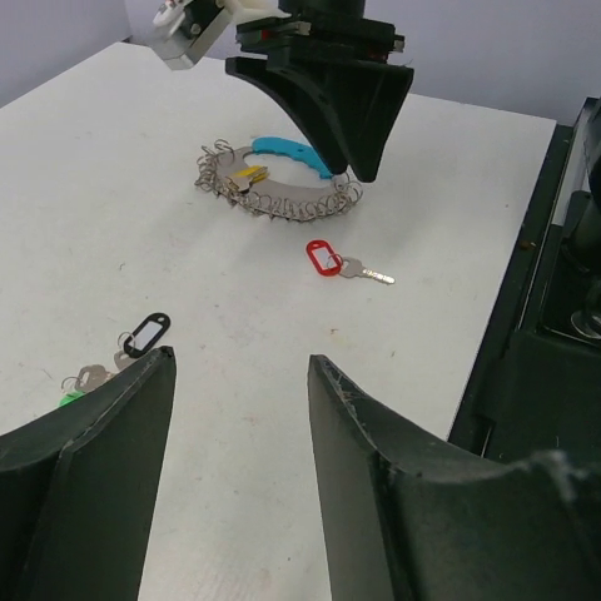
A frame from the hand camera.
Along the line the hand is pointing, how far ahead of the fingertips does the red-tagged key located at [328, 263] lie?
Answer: around 0.234 meters
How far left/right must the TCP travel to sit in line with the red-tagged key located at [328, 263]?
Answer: right: 0.068 meters
